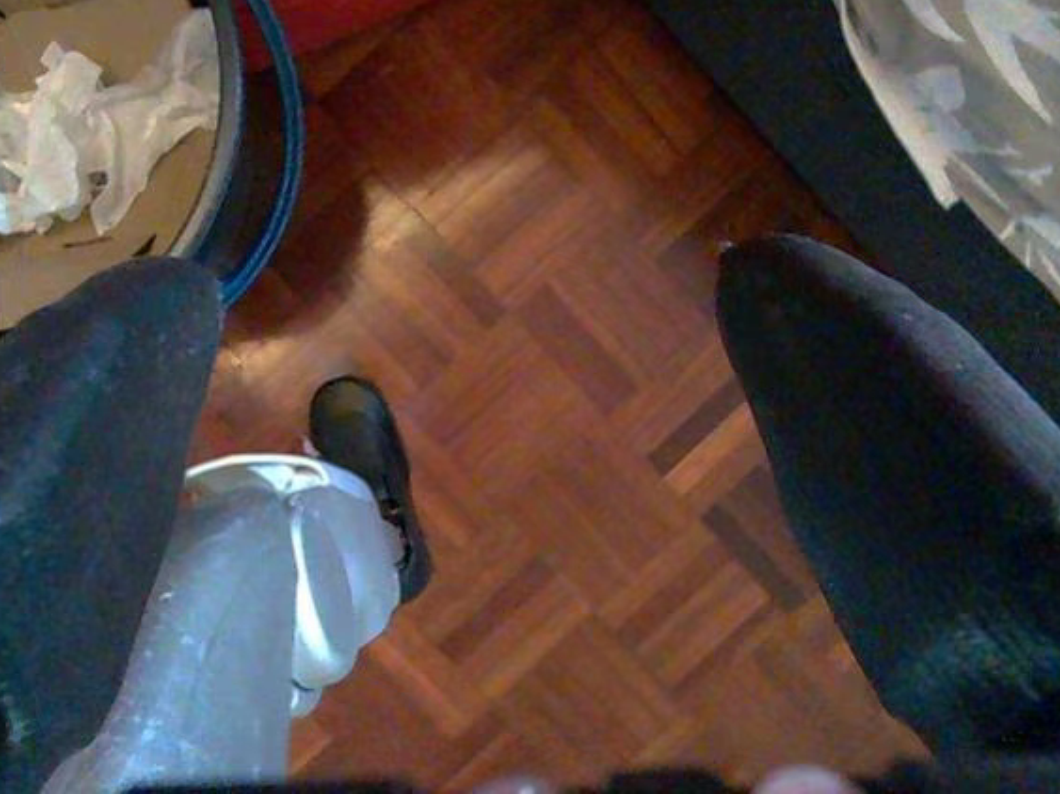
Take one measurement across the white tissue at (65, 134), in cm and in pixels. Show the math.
Real span ≈ 10.7 cm
Endpoints: (46, 51), (83, 208)
Apparent span = √((83 − 46)² + (208 − 51)²) = 161 px
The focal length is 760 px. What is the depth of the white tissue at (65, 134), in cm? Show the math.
Depth = focal length × real span ÷ apparent span = 760 × 10.7 ÷ 161 = 50.5 cm
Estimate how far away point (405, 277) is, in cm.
66.8
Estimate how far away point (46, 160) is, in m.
0.505
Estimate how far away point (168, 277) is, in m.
0.087
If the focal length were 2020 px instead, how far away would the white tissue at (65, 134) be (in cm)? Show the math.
Depth = focal length × real span ÷ apparent span = 2020 × 10.7 ÷ 161 = 134.2 cm
